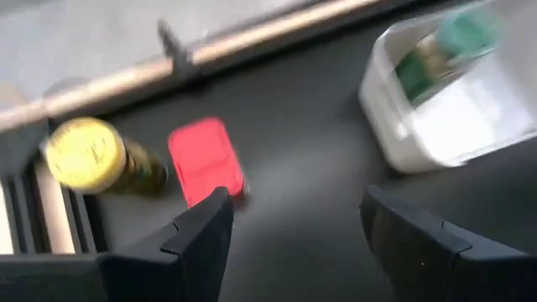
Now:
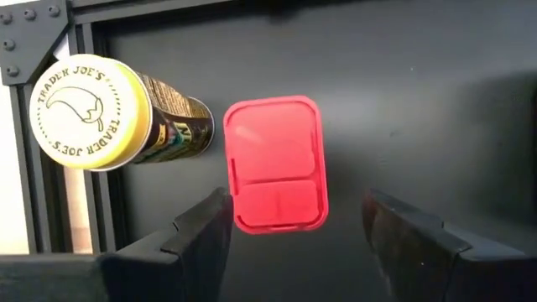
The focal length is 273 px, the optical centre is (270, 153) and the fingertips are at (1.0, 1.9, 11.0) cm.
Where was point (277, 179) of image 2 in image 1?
[206, 166]
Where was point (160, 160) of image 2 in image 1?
[133, 192]
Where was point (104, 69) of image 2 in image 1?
[93, 124]
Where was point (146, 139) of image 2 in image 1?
[123, 167]
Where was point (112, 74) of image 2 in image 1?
[98, 126]
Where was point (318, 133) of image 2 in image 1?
[224, 134]
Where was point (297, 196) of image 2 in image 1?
[220, 171]
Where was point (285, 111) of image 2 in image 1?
[202, 127]
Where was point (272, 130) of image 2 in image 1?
[196, 139]
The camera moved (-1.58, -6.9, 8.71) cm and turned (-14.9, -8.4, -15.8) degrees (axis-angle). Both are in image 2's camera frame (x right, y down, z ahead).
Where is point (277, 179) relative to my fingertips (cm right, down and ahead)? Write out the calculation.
Match in image 1: (206, 166)
Lens distortion: small
Without the rotation = (206, 166) rotated by (14.9, 8.4, 15.8) degrees = (254, 83)
Shift in y = 83 − 179 = -96 px
Pixels from centre = 83 − 153 = -70 px
Depth = (focal length × move down − pixels from centre × move ahead) ÷ shift = (273 × (-6.9) − (-70) × 8.71) ÷ (-96) = (-1883.7 − (-609.7)) ÷ (-96) = -1274 ÷ (-96) = 13.3 cm
Right of the camera = (x − centre x) × depth ÷ focal length = (277 − 270) × 13.3 ÷ 273 = 0.3 cm
Down from the camera = (y − centre y) × depth ÷ focal length = (179 − 153) × 13.3 ÷ 273 = 1.3 cm
From the fingertips = (right, down, depth) − fingertips = (0.3, 1.3, 13.3) − (1.0, 1.9, 11.0) = (-0.7, -0.6, 2.3) cm
Between the fingers? no
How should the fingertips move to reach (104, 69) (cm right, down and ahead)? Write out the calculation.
Match in image 1: (93, 124)
Lens distortion: small
Without the rotation = (93, 124) rotated by (14.9, 8.4, 15.8) degrees = (157, 11)
Shift in y = 11 − 69 = -58 px
Pixels from centre = 11 − 153 = -142 px
Depth = (focal length × move down − pixels from centre × move ahead) ÷ shift = (273 × (-6.9) − (-142) × 8.71) ÷ (-58) = (-1883.7 − (-1236.82)) ÷ (-58) = -646.88 ÷ (-58) = 11.2 cm
Right of the camera ≈ -6.9 cm
Down from the camera ≈ -3.6 cm
From the fingertips = (right, down, depth) − fingertips = (-6.9, -3.6, 11.2) − (1.0, 1.9, 11.0) = (-7.9, -5.5, 0.2) cm
Between the fingers? no
